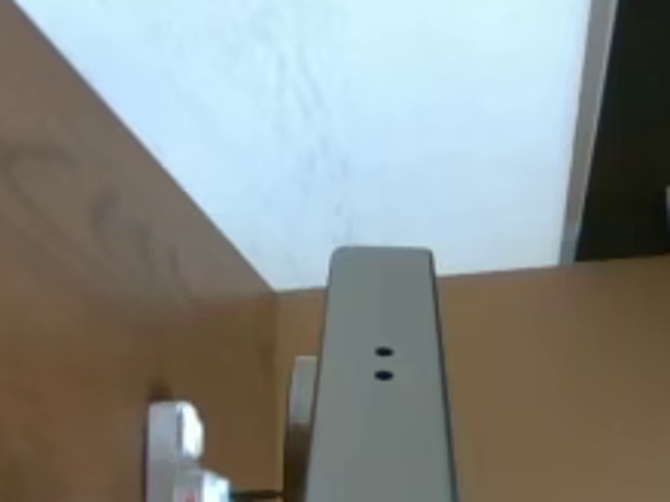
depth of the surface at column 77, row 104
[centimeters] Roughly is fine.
71
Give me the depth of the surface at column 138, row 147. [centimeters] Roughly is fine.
82
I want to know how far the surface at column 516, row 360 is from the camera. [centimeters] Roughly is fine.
116
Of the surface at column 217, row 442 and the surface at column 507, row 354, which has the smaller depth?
surface at column 217, row 442
